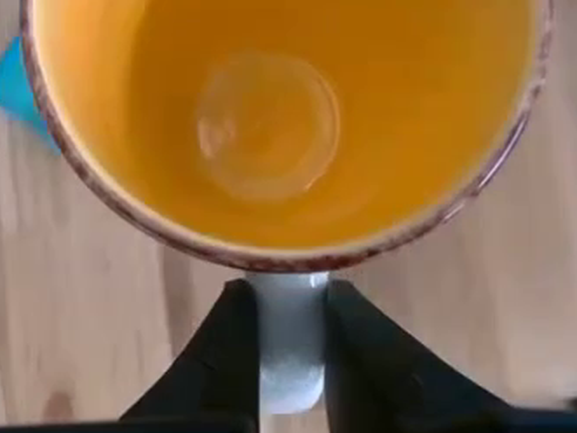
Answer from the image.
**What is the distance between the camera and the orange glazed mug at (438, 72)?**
Somewhere near 9.6cm.

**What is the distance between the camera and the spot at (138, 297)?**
Somewhere near 30.4cm.

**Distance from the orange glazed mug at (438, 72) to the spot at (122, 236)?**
Close to 24.3cm.

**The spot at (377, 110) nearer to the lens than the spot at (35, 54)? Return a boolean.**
False

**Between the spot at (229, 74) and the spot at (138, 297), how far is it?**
Around 21.1cm.

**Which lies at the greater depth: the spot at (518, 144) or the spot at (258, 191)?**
The spot at (518, 144), by depth.

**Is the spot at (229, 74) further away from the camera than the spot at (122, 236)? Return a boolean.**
False

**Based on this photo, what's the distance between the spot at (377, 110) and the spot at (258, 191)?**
They're about 2.9cm apart.

